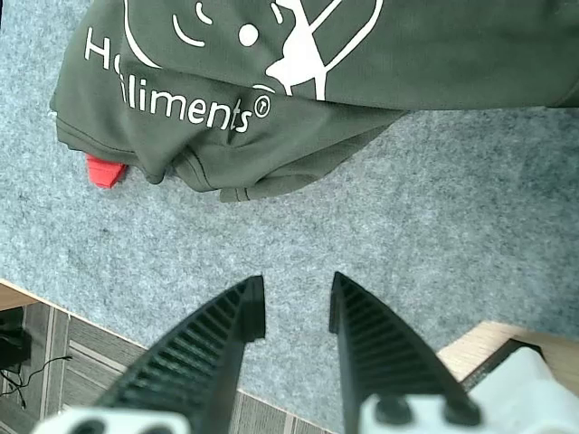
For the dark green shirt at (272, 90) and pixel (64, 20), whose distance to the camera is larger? Pixel (64, 20)
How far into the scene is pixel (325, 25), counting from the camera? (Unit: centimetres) 19.1 cm
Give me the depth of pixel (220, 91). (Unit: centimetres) 21.7 cm
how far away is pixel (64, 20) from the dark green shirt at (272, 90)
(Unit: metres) 0.220 m
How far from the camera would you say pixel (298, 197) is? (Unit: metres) 0.243 m
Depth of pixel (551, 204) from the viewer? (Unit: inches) 7.4 in
